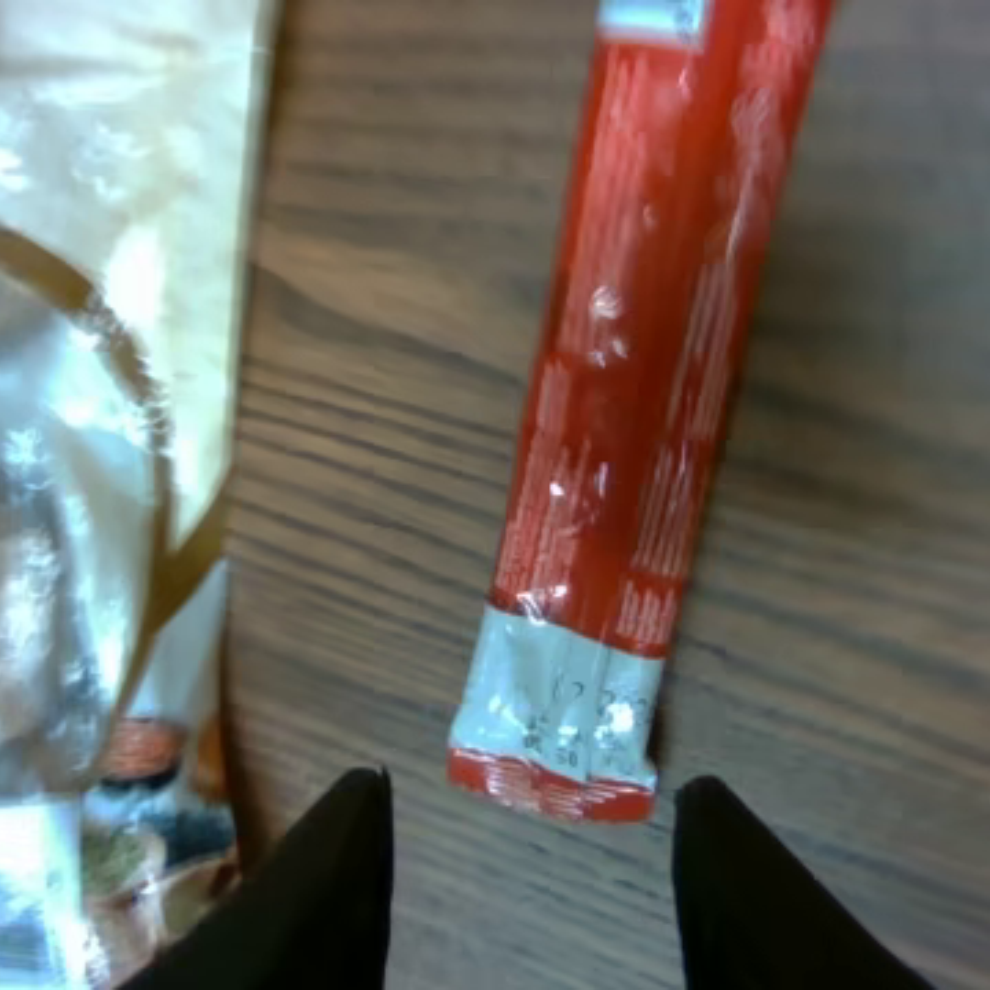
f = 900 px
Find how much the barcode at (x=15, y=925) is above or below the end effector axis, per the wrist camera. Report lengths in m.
Around 0.057 m down, I think.

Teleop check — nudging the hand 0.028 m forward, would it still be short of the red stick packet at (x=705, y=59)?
yes

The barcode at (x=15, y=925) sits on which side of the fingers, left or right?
Left, judging by the image.

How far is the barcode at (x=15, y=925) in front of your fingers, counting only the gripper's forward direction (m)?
Approximately 0.032 m.

